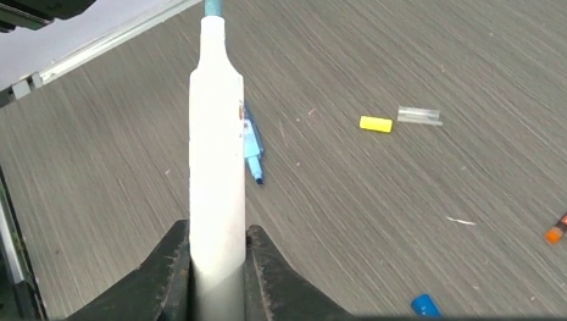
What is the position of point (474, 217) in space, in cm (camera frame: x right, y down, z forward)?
(16.8, 5.1, 48.7)

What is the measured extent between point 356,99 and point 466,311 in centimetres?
24.0

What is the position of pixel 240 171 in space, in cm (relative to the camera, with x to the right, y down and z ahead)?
(-1.0, 0.2, 11.5)

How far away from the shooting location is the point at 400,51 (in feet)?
1.976

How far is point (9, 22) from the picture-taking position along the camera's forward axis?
156 millimetres

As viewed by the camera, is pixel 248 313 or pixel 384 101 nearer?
pixel 248 313

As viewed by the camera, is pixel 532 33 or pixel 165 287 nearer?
pixel 165 287

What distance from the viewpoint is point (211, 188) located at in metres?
0.110

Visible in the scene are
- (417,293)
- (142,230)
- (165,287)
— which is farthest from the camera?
(142,230)

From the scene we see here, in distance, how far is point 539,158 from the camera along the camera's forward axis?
512 millimetres

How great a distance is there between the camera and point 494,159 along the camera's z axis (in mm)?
516

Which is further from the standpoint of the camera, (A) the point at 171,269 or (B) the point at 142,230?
(B) the point at 142,230

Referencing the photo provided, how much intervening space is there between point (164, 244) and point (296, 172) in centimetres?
41.2

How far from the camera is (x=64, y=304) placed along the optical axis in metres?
0.486

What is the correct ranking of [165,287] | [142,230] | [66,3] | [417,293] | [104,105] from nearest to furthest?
[165,287], [66,3], [417,293], [142,230], [104,105]

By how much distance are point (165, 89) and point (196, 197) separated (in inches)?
20.87

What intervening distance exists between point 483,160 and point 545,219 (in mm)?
74

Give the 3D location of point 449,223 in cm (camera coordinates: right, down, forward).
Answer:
(14.6, 5.7, 48.7)

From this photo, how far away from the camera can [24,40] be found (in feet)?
2.287

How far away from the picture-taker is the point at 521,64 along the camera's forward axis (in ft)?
1.879

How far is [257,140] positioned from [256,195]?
61mm

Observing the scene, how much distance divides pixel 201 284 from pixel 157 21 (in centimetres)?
63.8

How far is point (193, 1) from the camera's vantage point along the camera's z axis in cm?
70.5
